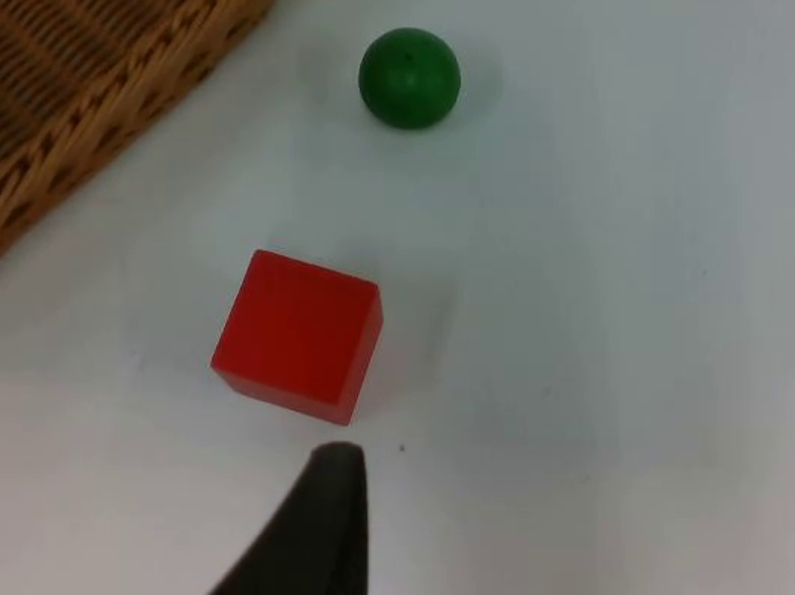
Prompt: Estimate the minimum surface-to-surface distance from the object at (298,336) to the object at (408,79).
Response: 0.08 m

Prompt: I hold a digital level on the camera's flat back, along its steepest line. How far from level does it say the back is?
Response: 18 deg

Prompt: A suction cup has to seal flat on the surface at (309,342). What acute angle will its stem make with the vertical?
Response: 1 deg

